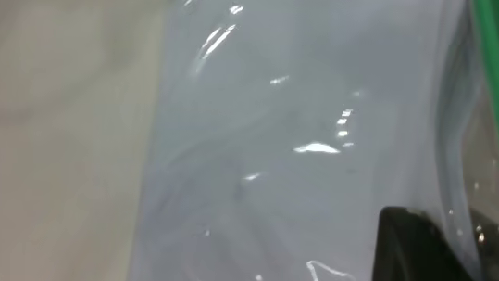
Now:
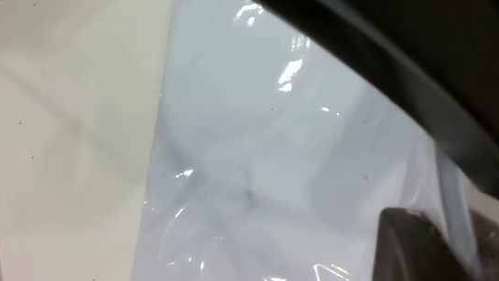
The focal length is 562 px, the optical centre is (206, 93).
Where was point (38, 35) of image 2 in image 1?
[13, 128]
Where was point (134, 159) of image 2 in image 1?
[116, 202]
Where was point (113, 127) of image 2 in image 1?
[92, 181]
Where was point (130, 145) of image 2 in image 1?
[109, 190]
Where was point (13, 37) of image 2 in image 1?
out of view
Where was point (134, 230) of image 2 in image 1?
[131, 269]
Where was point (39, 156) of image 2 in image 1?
[33, 236]
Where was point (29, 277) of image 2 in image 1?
out of view
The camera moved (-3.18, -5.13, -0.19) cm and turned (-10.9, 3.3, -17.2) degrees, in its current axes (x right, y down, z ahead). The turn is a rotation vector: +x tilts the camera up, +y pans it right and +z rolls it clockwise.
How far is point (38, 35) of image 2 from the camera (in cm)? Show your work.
Same point in image 1: (13, 128)
Lens distortion: small
With the camera's turn undone = (13, 128) rotated by (10.9, -3.3, 17.2) degrees = (-13, -44)
Disparity in y = -44 - 35 = -79 px
Pixels from centre = -44 - 93 = -137 px
Depth = (focal length * move down - pixels from centre * move ahead) / disparity = (562 * (-5.13) - (-137) * (-0.19)) / (-79) = (-2883.06 - 26.03) / (-79) = -2909.09 / (-79) = 36.8 cm
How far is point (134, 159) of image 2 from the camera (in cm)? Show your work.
Same point in image 1: (116, 202)
Lens distortion: small
With the camera's turn undone = (116, 202) rotated by (10.9, -3.3, 17.2) degrees = (72, 60)
Disparity in y = 60 - 159 = -99 px
Pixels from centre = 60 - 93 = -33 px
Depth = (focal length * move down - pixels from centre * move ahead) / disparity = (562 * (-5.13) - (-33) * (-0.19)) / (-99) = (-2883.06 - 6.27) / (-99) = -2889.33 / (-99) = 29.2 cm
